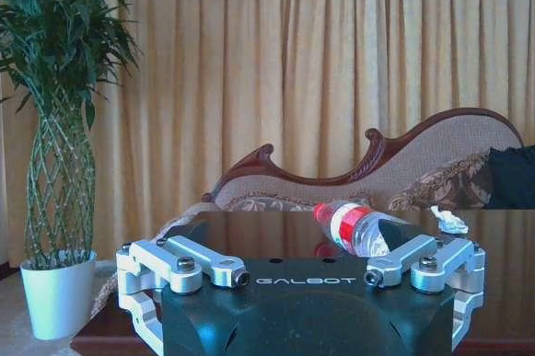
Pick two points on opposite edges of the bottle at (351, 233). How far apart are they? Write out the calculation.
Actual size ≈ 6.3 cm
Endpoints: (344, 250), (364, 205)
Apparent size = sqrt((364 - 344)^2 + (250 - 205)^2) = 49 px
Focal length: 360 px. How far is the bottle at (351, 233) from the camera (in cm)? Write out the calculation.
Depth = focal length * actual size / apparent size = 360 * 6.3 / 49 = 46.3 cm
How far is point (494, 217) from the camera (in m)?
0.66
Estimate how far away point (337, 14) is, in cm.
237.5
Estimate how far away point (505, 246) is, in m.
0.50
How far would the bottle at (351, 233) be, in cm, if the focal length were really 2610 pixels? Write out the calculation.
Depth = focal length * actual size / apparent size = 2610 * 6.3 / 49 = 335.6 cm
